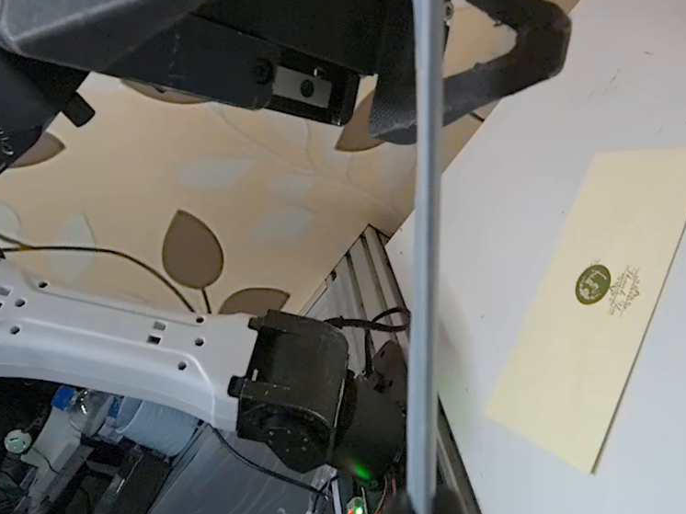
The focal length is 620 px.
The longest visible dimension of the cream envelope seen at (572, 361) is 21.6 cm.
